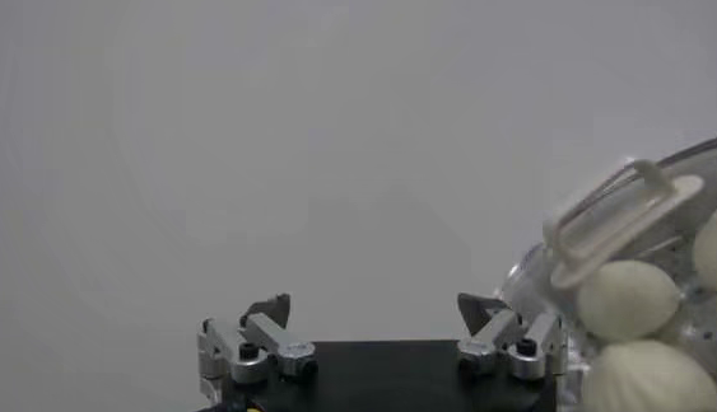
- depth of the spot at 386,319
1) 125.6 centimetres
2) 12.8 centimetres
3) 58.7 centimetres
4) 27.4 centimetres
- 3) 58.7 centimetres
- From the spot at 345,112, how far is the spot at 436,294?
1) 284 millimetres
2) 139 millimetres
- 1) 284 millimetres
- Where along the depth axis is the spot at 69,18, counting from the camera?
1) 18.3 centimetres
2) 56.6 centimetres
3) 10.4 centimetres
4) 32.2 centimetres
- 2) 56.6 centimetres
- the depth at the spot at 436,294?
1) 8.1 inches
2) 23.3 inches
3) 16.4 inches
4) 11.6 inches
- 2) 23.3 inches
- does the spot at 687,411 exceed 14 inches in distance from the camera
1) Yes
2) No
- 2) No
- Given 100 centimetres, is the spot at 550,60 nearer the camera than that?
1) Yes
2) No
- 1) Yes
